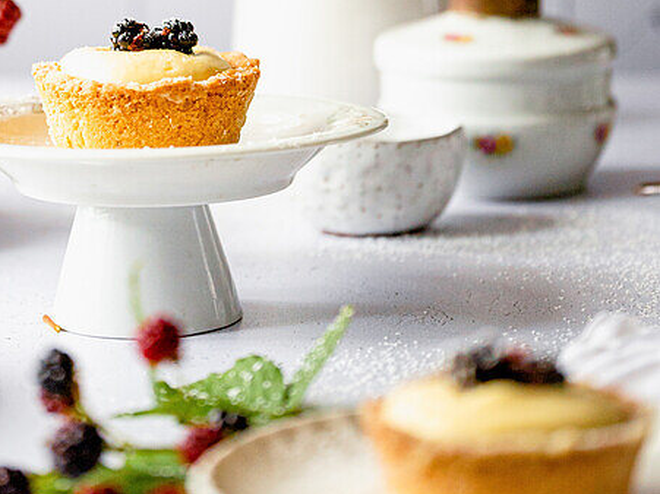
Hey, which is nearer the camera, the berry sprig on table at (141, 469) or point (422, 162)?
The berry sprig on table at (141, 469).
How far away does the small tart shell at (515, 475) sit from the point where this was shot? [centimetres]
Depth: 66.7 centimeters.
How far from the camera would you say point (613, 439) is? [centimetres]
67.2 centimeters or so.
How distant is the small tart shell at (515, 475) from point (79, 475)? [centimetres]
13.6 centimeters or so.
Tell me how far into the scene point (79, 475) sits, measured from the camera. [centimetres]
The camera is 73.7 centimeters from point (79, 475).
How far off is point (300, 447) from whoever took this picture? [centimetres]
71.5 centimeters, roughly.
